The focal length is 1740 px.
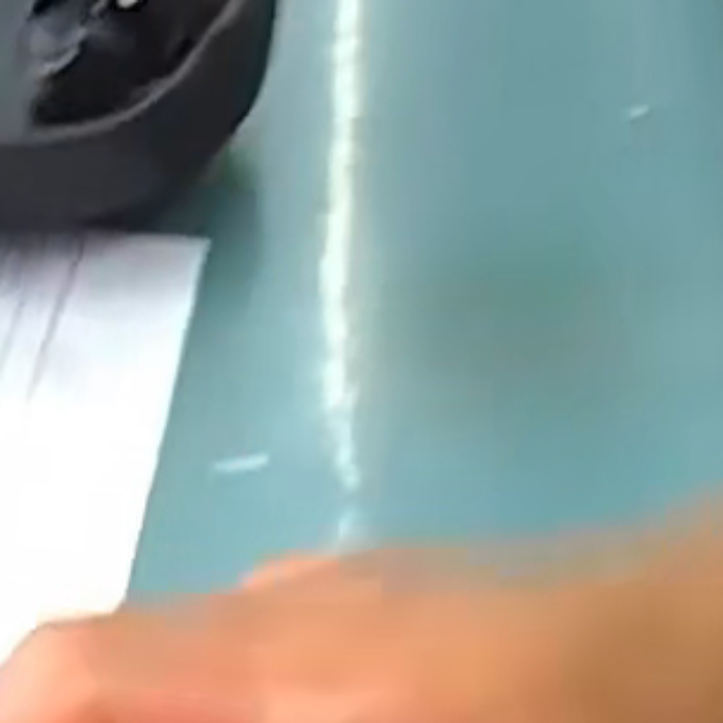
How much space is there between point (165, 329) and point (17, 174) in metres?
0.062

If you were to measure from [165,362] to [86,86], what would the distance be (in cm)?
8.4

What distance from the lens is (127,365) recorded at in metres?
0.483

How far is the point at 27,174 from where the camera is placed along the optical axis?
1.512 feet

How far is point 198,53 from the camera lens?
0.452m

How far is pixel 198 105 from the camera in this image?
0.464 m

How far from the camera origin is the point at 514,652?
24.7 centimetres

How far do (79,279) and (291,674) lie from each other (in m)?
0.257

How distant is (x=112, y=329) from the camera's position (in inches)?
18.93

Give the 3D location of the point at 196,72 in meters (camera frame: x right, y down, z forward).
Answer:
(-0.044, -0.077, 0.455)

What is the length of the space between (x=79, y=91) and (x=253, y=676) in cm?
24.7

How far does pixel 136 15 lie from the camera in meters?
0.457

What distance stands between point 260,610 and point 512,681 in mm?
36

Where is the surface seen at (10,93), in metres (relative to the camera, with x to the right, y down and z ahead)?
(-0.092, -0.070, 0.447)

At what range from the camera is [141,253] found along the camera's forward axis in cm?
48.5

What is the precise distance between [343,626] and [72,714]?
40 millimetres

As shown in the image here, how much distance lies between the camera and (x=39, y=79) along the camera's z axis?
446 mm

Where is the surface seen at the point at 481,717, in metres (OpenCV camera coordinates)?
(0.016, 0.048, 0.243)
